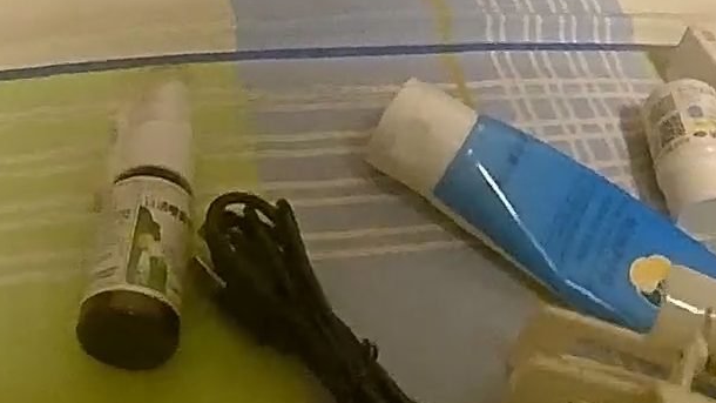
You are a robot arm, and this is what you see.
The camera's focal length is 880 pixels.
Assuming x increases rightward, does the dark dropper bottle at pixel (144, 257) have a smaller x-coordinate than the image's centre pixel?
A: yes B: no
A: yes
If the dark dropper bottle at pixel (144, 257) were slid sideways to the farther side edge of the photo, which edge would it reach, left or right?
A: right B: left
A: right
